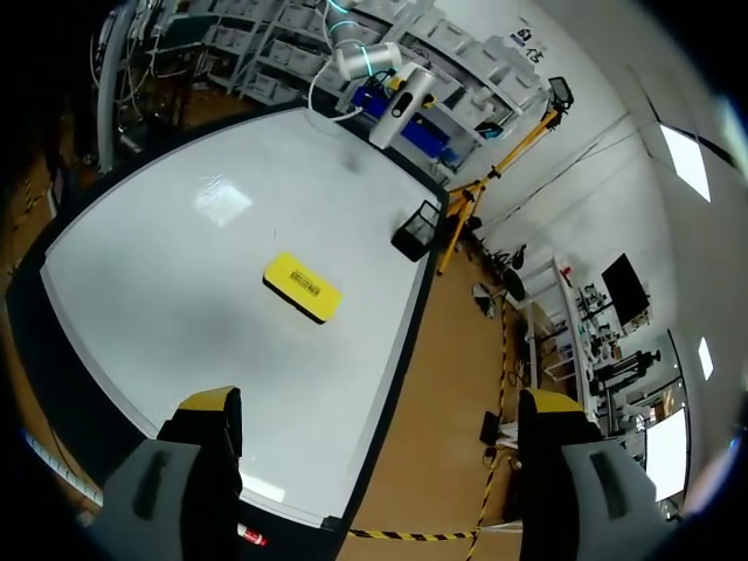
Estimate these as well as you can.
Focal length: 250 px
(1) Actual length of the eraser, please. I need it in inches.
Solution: The overall length of the eraser works out to 4.4 in.
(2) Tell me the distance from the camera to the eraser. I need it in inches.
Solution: Measured from the camera, the eraser is 12.4 in away.
